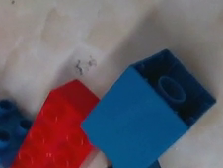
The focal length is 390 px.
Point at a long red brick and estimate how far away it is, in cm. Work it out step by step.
Location: (53, 141)
Edges: (31, 128), (87, 159)
Size in the image = √((87 − 31)² + (159 − 128)²) = 64 px
Real size ≈ 3.2 cm
Depth = focal length × real size / size in the image = 390 × 3.2 / 64 = 19.5 cm
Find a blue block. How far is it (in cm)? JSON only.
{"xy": [145, 112], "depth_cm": 14.3}
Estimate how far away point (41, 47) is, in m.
0.197
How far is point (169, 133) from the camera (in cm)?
14.1
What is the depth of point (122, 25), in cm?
17.3
